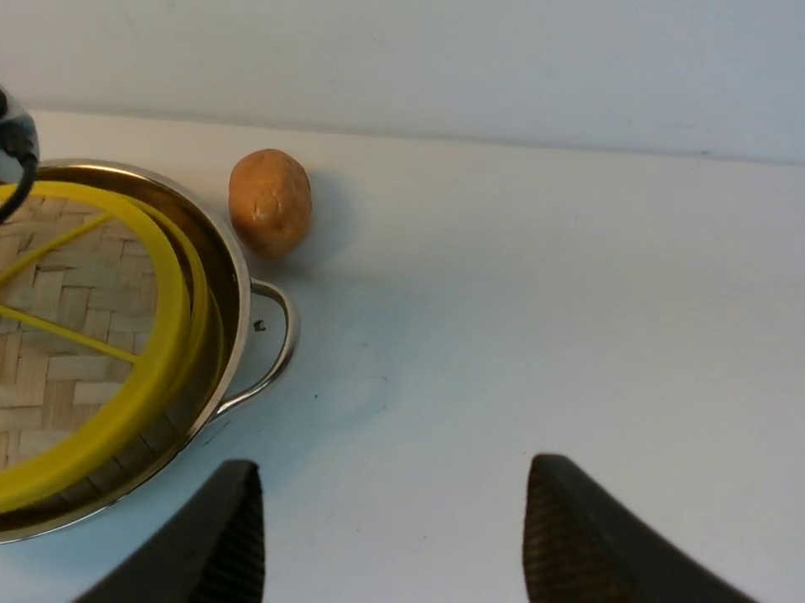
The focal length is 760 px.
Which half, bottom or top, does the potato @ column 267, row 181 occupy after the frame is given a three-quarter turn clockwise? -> bottom
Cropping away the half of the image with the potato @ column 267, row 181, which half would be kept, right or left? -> right
